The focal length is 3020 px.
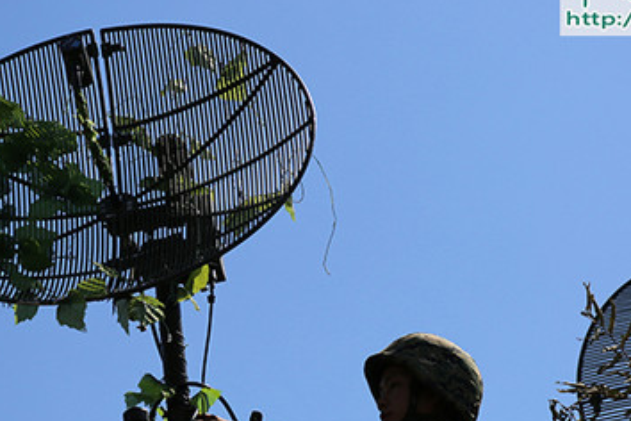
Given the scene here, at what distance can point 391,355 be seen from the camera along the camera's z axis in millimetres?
16689

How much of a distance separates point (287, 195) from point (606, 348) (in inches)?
322

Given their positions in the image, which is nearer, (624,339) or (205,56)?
(205,56)

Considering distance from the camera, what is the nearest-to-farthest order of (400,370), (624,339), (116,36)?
(400,370)
(116,36)
(624,339)

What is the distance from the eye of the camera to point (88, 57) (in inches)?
777

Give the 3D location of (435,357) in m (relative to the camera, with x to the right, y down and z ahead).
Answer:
(0.66, 0.80, 16.47)

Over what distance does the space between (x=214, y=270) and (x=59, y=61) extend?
2105 mm

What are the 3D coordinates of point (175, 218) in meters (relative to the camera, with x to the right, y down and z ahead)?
(-0.87, 0.05, 18.76)

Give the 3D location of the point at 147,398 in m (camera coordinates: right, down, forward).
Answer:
(-0.96, 1.07, 17.24)

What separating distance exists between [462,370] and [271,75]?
10.8 ft

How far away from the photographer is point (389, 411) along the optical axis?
54.6 feet

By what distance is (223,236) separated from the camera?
18458 millimetres

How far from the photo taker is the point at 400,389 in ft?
54.5

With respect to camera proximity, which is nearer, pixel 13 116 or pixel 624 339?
pixel 13 116

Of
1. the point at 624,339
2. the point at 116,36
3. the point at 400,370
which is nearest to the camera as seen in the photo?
the point at 400,370

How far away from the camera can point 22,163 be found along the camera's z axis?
19304 mm

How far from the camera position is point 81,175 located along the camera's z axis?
19128 mm

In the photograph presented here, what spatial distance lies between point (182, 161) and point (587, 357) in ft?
27.5

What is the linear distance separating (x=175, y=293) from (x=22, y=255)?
41.6 inches

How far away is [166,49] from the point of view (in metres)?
19.8

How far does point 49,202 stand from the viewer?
62.3 ft

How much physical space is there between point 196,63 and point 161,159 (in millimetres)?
736

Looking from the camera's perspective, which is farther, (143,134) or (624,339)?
(624,339)
